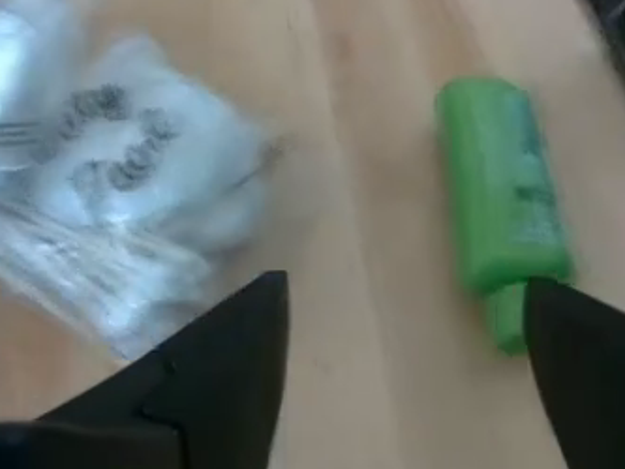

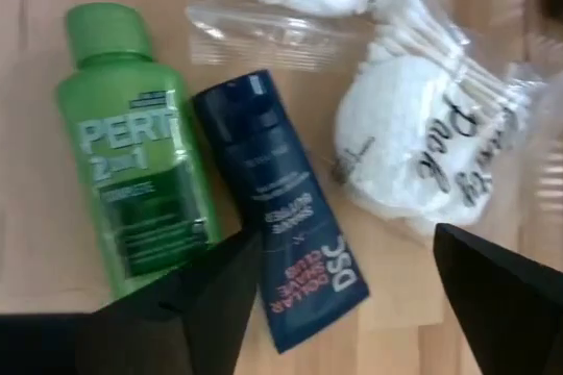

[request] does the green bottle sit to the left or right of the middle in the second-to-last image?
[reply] Right.
